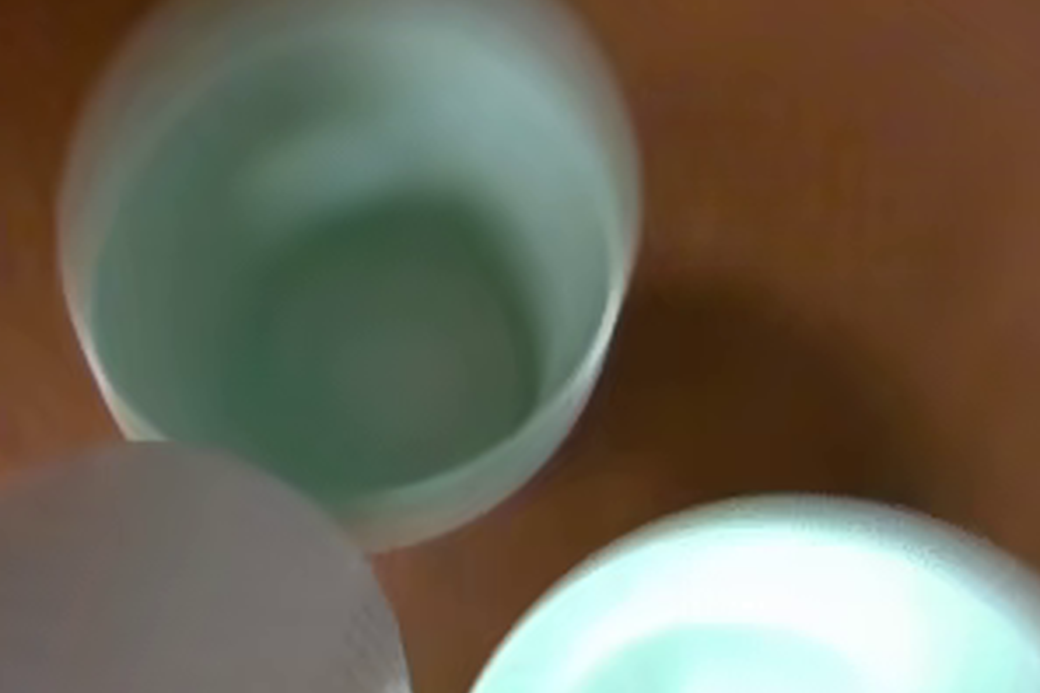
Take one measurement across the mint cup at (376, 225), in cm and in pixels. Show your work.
True size ≈ 12.6 cm
Edges: (97, 96), (612, 334)
Size in the image = sqrt((612 - 97)^2 + (334 - 96)^2) = 567 px
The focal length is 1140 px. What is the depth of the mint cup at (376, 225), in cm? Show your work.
Depth = focal length * true size / size in the image = 1140 * 12.6 / 567 = 25.3 cm
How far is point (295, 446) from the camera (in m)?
0.243
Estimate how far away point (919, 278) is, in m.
0.241
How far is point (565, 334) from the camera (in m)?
0.242
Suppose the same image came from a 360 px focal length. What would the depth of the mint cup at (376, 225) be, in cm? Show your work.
Depth = focal length * true size / size in the image = 360 * 12.6 / 567 = 8.0 cm
